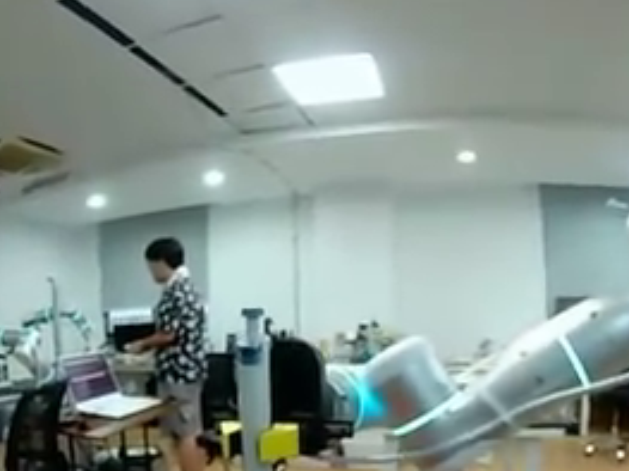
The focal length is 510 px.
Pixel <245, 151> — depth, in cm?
416.2

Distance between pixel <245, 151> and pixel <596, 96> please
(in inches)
107.0

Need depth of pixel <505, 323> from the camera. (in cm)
484.7

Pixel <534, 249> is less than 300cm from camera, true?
no

